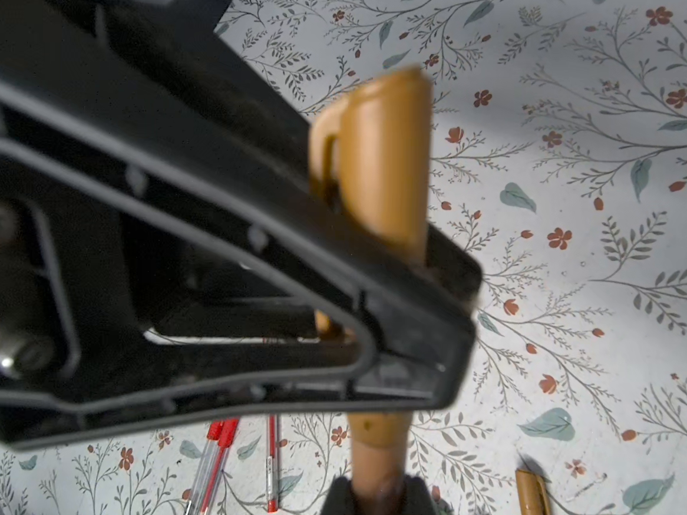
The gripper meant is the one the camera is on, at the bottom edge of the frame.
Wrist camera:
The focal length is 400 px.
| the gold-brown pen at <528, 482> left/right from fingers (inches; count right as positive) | +4 |
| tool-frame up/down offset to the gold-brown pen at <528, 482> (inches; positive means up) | -5 |
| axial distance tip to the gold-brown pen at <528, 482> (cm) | 11 |
